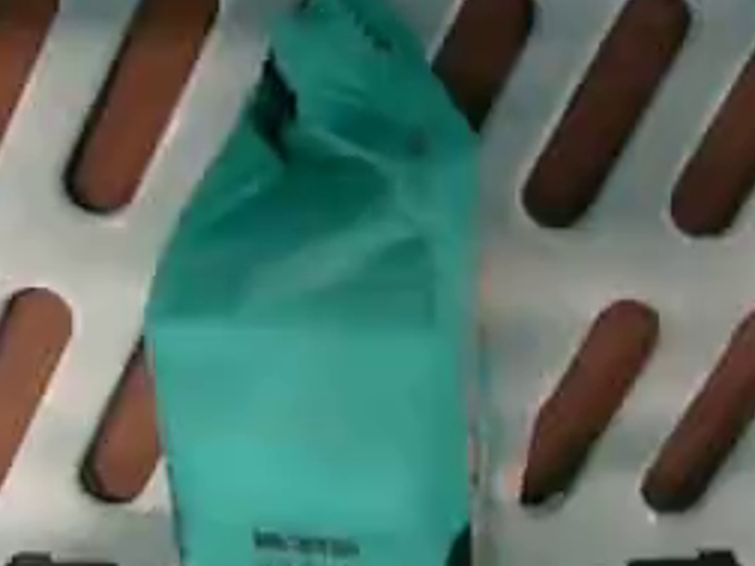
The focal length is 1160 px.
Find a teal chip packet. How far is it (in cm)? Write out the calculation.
Position in the image: (313, 291)
Edges: (163, 444), (477, 435)
Size in pixels = √((477 - 163)² + (444 - 435)²) = 314 px
Real size ≈ 3.5 cm
Distance from the camera = focal length · real size / size in pixels = 1160 · 3.5 / 314 = 12.9 cm
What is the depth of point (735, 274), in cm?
17.5
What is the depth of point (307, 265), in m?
0.125
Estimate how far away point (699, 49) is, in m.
0.165
